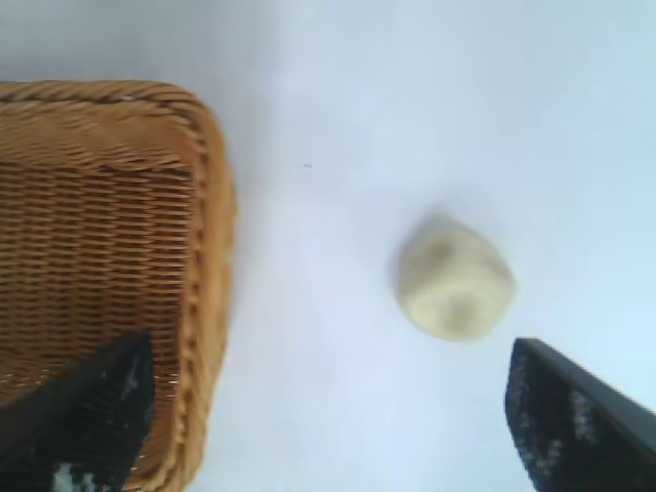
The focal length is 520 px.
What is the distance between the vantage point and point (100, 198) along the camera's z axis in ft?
1.028

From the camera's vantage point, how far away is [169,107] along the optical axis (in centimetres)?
21.7

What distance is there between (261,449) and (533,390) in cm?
24.2

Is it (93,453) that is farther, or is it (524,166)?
(524,166)

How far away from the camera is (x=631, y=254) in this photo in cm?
28.1

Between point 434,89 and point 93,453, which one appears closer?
point 93,453

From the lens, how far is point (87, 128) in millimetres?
255

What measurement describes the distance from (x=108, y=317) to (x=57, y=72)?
0.499 feet

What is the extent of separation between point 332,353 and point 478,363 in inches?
3.25

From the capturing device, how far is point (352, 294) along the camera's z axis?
300mm

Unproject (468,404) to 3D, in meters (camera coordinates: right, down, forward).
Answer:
(0.079, 0.095, 0.295)

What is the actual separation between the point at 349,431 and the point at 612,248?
0.179 metres

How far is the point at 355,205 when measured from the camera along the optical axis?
0.977 feet

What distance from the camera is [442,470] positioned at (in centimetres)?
29.9

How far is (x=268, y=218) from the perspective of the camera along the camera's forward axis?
30.5cm

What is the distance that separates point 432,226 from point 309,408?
0.424ft

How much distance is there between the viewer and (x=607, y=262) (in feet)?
0.928

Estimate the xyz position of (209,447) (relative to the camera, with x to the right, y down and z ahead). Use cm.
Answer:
(-7.3, 12.8, 31.6)

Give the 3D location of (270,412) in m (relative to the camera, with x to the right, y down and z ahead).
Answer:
(-0.036, 0.105, 0.311)

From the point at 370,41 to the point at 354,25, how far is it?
1.3 centimetres
